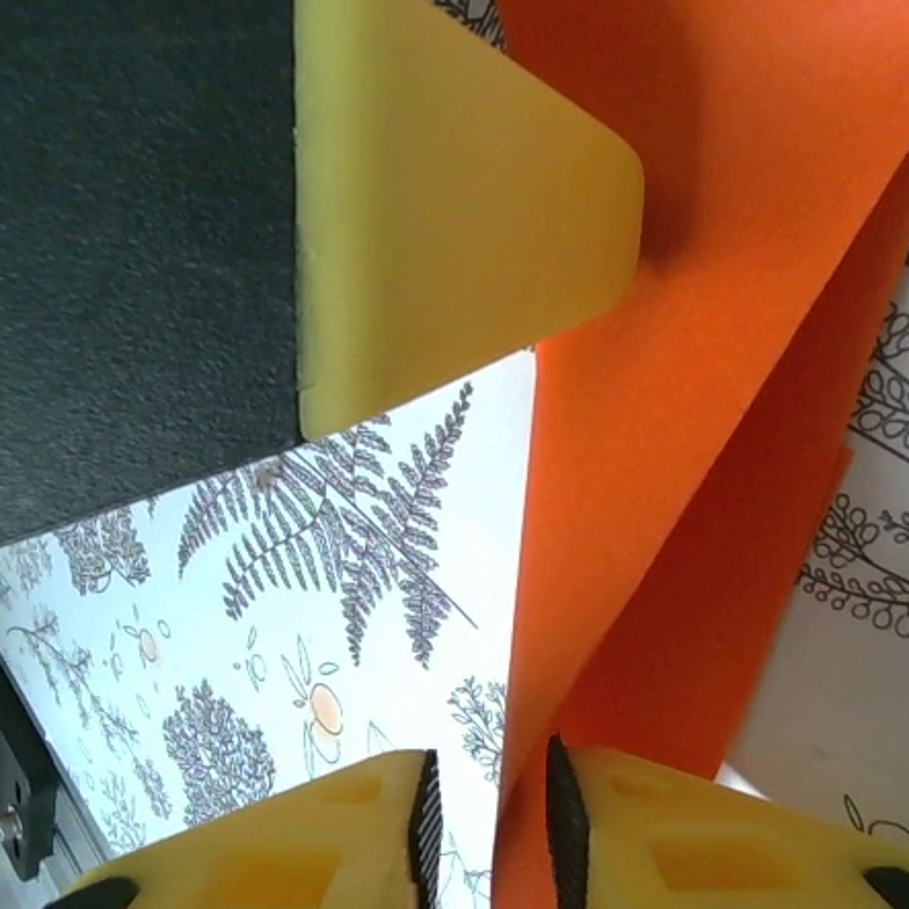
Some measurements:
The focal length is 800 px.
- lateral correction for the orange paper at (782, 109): right
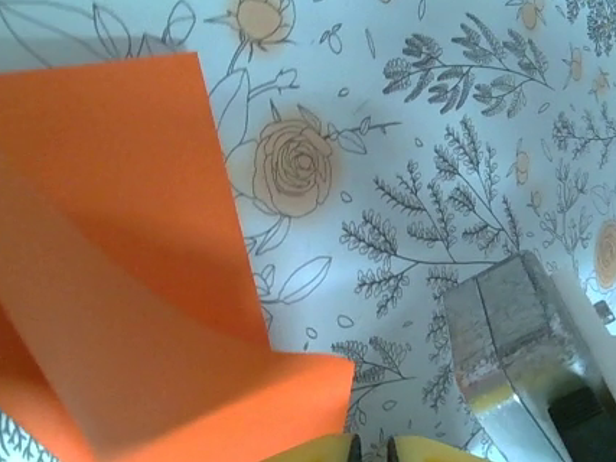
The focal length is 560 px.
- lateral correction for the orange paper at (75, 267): left
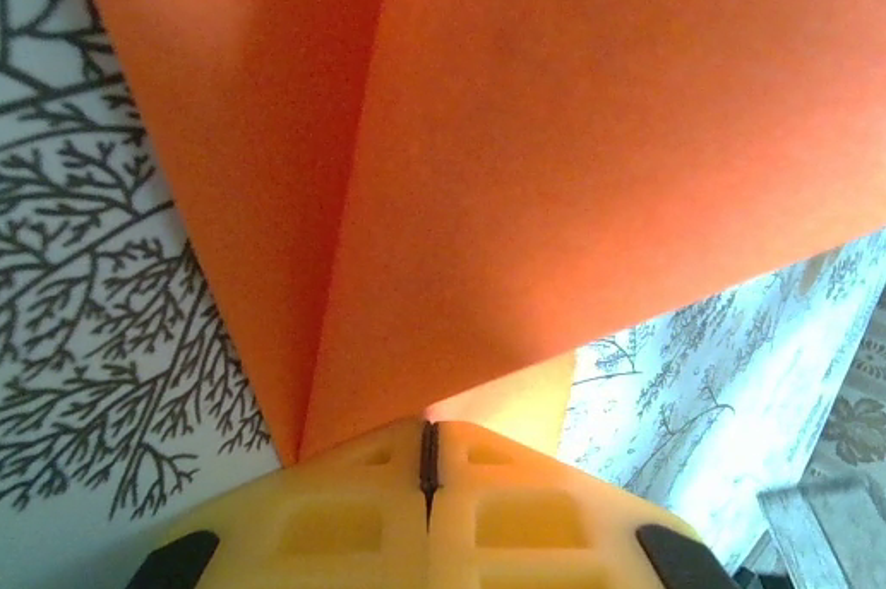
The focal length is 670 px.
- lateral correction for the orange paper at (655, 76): right
